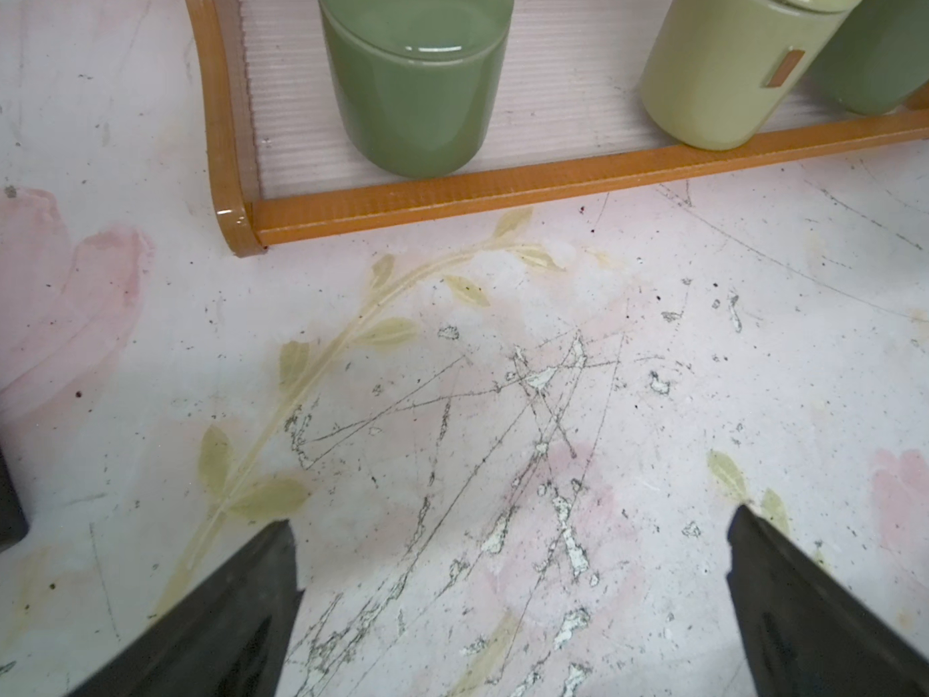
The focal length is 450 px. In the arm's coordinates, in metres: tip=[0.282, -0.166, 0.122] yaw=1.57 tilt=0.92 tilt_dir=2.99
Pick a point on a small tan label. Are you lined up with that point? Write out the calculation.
Small tan label: pixel (794, 56)
Spot straight below the gripper: (467, 530)
Offset right in the image ≈ 0.138 m
Offset up in the image ≈ 0.189 m
Image right, in the arm's axes = (cos(yaw), sin(yaw)) = (cos(1.57), sin(1.57)) = (0.001, 1.000)
Image up, in the arm's axes = (-sin(yaw), cos(yaw)) = (-1.000, 0.001)
Move = offset right × image right + offset up × image up = 0.138 × (0.001, 1.000) + 0.189 × (-1.000, 0.001) = (-0.189, 0.138) m
Goal = tip + move = (0.282, -0.166) + (-0.189, 0.138) = (0.093, -0.028) m
Distance to move = √((-0.189)² + 0.138²) = 0.234 m
Lined up (within 0.02 m)? 0.234 ≥ 0.02, so no
